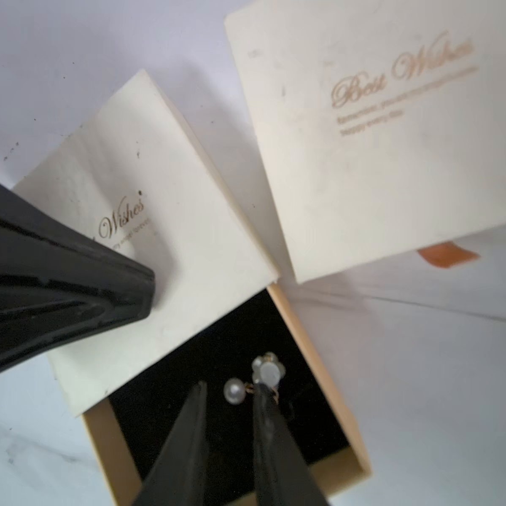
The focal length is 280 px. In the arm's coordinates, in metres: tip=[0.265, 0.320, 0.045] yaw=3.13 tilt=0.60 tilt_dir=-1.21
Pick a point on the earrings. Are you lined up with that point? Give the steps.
Earrings: pixel (267, 372)
Spot straight below the gripper: (234, 396)
Gap right in the image ≈ 0.012 m
Gap up in the image ≈ 0.009 m
Image right, in the arm's axes = (cos(yaw), sin(yaw)) = (cos(3.13), sin(3.13)) = (-1.000, 0.012)
Image up, in the arm's axes = (-sin(yaw), cos(yaw)) = (-0.012, -1.000)
Move = gap right * image right + gap up * image up = 0.012 * (-1.000, 0.012) + 0.009 * (-0.012, -1.000) = (-0.012, -0.009) m
New position = tip + move = (0.265, 0.320) + (-0.012, -0.009) = (0.253, 0.311) m
Distance to move = sqrt((-0.012)^2 + (-0.009)^2) = 0.015 m
Lined up (within 0.02 m)? 0.015 < 0.02, so yes
